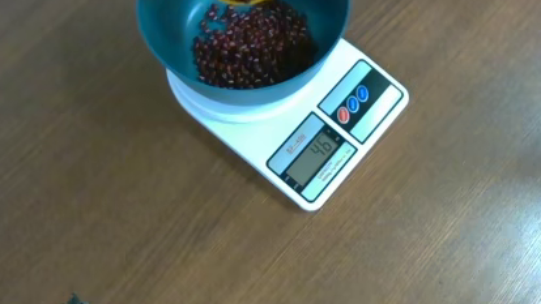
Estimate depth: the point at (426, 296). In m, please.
0.359

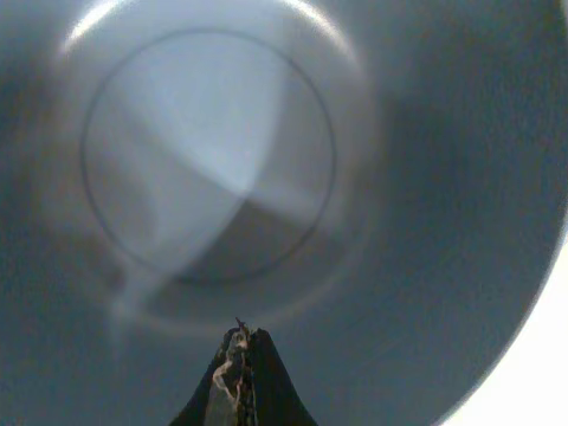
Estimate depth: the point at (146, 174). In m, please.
0.146

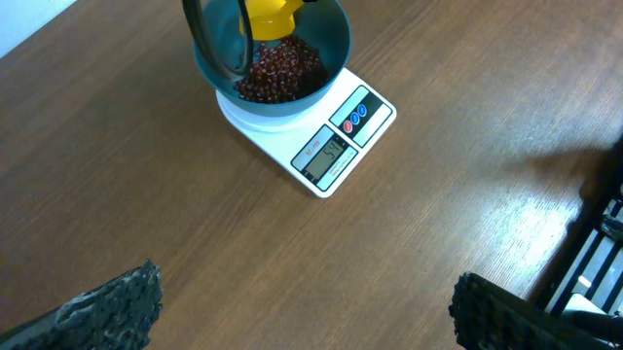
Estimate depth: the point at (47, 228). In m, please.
0.382

